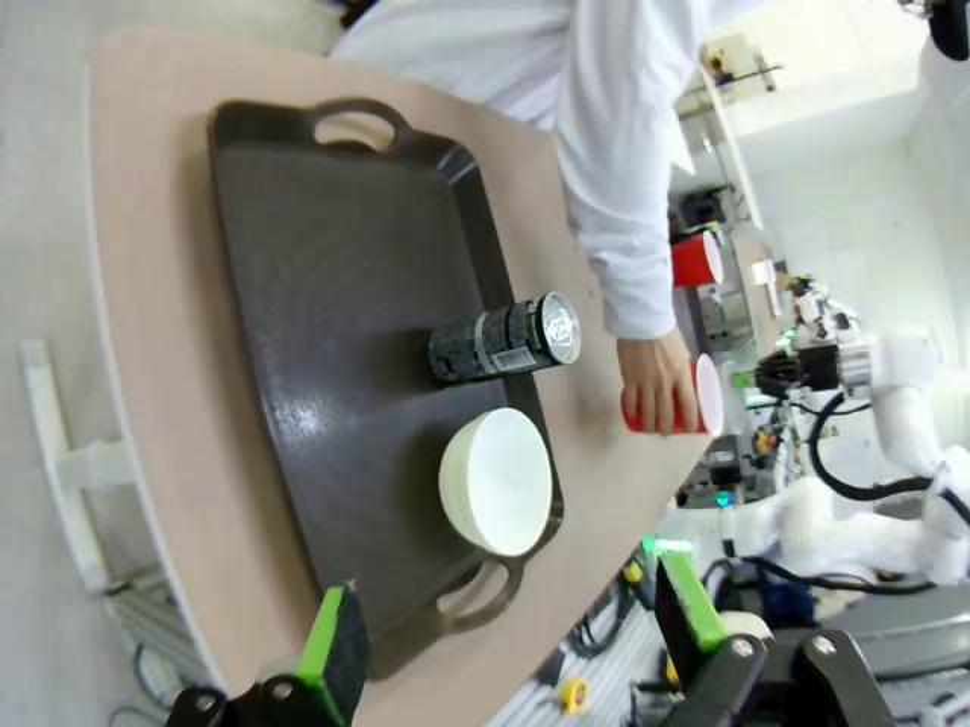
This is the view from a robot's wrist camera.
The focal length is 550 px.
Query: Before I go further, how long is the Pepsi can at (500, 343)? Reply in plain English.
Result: 11.8 centimetres or so.
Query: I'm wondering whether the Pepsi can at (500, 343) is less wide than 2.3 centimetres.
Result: nope
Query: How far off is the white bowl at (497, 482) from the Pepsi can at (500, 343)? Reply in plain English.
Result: roughly 10.4 centimetres
